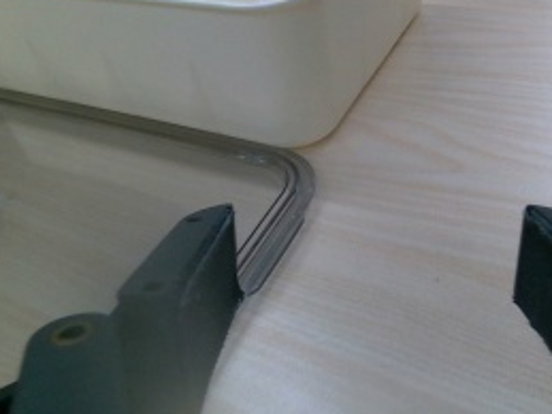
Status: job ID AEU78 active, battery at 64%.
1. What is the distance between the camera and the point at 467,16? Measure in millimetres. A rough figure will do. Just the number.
301
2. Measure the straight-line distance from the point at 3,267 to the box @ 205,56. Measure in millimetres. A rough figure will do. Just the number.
126
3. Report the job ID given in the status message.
The job ID is AEU78.
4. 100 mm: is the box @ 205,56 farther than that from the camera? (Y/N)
Y.
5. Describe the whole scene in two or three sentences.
A cream container with rounded corners sits at the top of the view on a pale, wood-grained surface. Next to it on the left is a clear, see-through item with a rounded corner and a thick ridged rim. Dark gripper fingers reach in at the lower left and the right edge.
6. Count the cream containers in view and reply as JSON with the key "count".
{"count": 1}
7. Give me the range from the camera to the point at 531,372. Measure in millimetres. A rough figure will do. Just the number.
133
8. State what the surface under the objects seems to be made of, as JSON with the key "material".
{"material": "wood or wood-effect laminate"}
